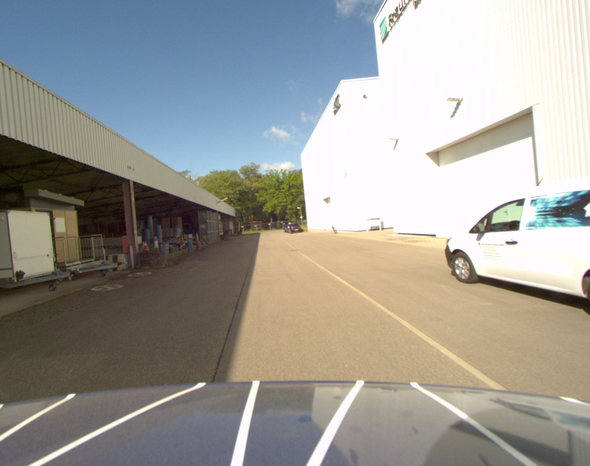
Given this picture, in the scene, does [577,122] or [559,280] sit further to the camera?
[577,122]

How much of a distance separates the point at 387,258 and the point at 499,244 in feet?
21.3

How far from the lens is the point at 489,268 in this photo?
5.87 metres

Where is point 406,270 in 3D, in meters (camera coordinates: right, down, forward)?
(3.06, 1.06, 9.29)

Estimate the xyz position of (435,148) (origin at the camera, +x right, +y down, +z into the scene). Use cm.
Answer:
(663, -411, 1594)

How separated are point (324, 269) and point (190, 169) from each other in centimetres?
6680

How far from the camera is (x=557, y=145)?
997 centimetres

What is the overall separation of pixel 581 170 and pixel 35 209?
16.5m

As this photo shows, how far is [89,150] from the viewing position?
31.0 feet

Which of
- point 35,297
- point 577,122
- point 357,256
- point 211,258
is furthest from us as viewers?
point 211,258

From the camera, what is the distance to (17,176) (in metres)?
13.5

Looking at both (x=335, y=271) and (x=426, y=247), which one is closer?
(x=335, y=271)

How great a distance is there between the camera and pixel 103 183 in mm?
18635

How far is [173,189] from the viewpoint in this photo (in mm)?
18947

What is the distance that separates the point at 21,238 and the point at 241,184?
71.4m

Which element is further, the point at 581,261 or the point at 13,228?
the point at 13,228

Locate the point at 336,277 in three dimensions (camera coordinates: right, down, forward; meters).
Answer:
(1.13, 1.29, 9.31)

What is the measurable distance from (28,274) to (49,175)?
951 cm

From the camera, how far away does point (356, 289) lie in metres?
7.59

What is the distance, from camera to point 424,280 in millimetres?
7856

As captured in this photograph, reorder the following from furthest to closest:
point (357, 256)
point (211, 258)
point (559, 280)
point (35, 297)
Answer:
point (211, 258), point (357, 256), point (35, 297), point (559, 280)

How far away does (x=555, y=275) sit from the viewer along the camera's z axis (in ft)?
15.4

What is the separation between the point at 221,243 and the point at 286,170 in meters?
52.2
